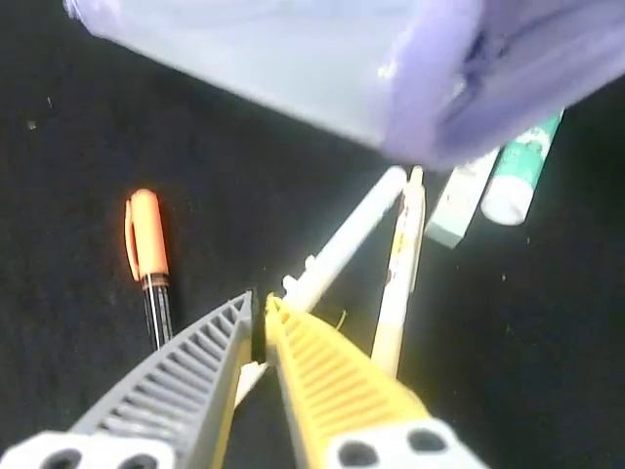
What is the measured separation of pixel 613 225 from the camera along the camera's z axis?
21.5 centimetres

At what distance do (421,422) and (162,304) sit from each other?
145 mm

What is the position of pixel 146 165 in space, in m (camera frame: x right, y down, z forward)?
(-0.083, -0.034, 0.238)

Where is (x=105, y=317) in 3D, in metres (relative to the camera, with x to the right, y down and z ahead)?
(-0.091, 0.041, 0.207)

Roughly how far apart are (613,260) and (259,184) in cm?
17.4

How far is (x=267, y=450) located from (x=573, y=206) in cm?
18.4

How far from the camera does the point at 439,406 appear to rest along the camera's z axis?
18.7 centimetres

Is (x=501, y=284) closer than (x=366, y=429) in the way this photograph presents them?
No

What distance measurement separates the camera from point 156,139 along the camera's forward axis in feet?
0.80

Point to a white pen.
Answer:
[347,235]

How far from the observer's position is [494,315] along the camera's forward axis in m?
0.20

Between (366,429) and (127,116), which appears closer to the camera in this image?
(366,429)

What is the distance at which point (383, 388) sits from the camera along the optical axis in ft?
0.29

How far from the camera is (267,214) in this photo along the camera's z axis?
22.5cm

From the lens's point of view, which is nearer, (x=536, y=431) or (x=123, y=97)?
(x=536, y=431)

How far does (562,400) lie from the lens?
0.19m

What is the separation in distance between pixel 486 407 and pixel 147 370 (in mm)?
151

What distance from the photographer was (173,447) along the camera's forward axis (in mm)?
73
